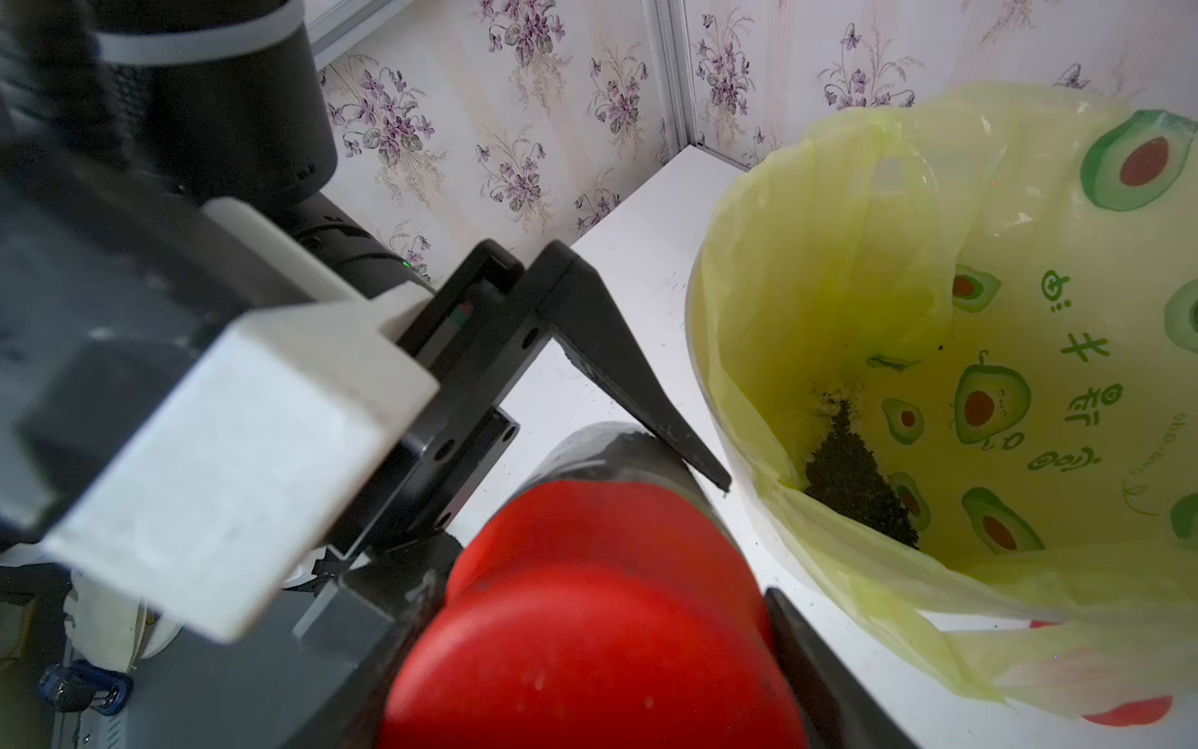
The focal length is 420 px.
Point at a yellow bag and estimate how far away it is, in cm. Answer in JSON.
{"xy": [946, 266], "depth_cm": 29.4}
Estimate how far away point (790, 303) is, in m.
0.335
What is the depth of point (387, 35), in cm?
49.5
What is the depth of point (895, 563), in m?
0.160
